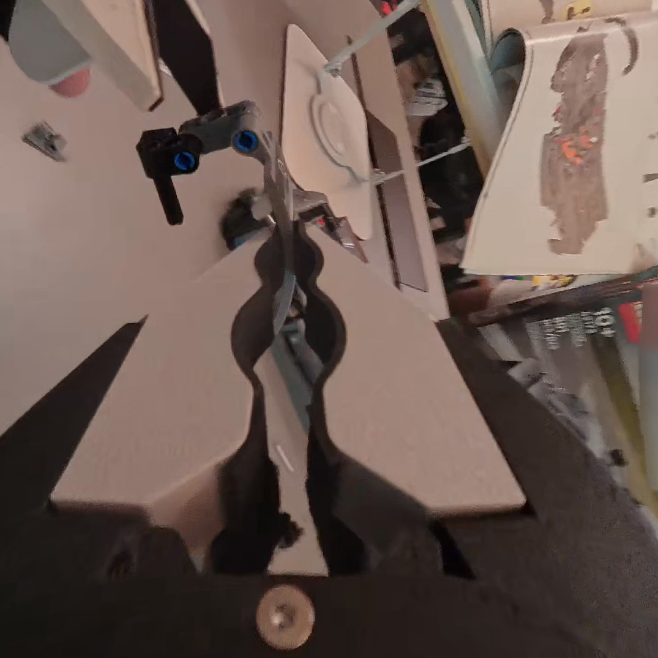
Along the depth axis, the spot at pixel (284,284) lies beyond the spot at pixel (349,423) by five centimetres.
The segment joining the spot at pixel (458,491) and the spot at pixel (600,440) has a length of fifty-one centimetres.
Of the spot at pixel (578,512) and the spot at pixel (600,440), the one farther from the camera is the spot at pixel (600,440).
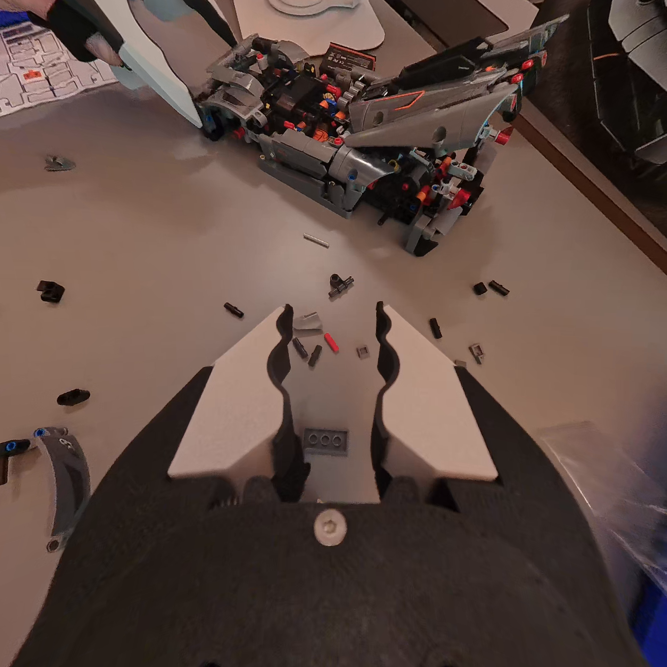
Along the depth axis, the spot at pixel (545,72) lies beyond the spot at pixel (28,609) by thirteen centimetres.
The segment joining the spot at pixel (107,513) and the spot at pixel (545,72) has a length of forty-six centimetres.
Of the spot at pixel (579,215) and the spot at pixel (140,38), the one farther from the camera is the spot at pixel (579,215).
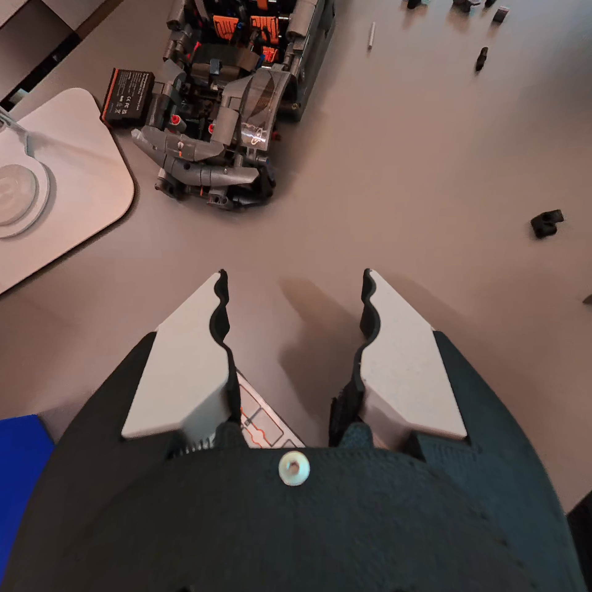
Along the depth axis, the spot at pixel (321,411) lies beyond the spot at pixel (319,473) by thirteen centimetres.
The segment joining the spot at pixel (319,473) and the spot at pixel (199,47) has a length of twenty-nine centimetres.
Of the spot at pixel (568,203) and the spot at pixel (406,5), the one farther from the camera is the spot at pixel (406,5).
